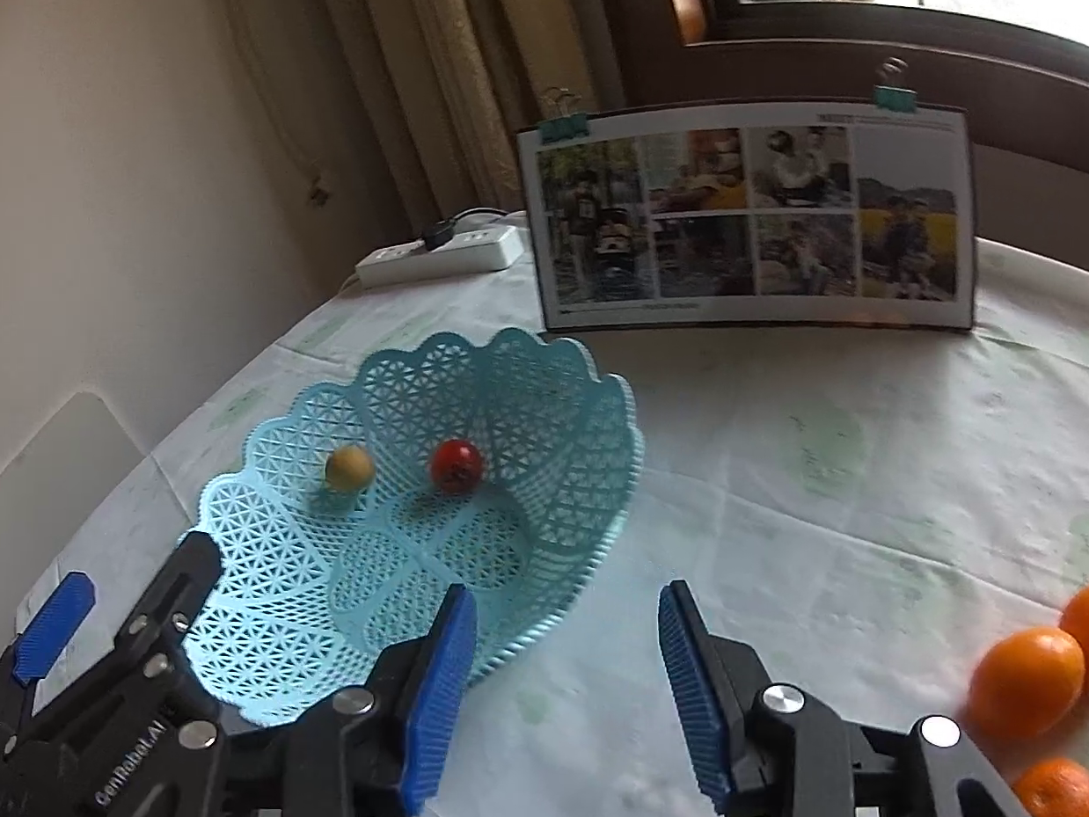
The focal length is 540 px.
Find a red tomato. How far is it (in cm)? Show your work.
Position in the image: (457, 468)
Endpoints: (456, 439), (456, 493)
Size in pixels = 493 - 439 = 54 px
Actual size ≈ 2.6 cm
Distance = focal length · actual size / size in pixels = 540 · 2.6 / 54 = 26.0 cm
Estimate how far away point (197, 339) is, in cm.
66.3
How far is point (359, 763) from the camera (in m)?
0.065
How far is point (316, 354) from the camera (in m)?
0.449
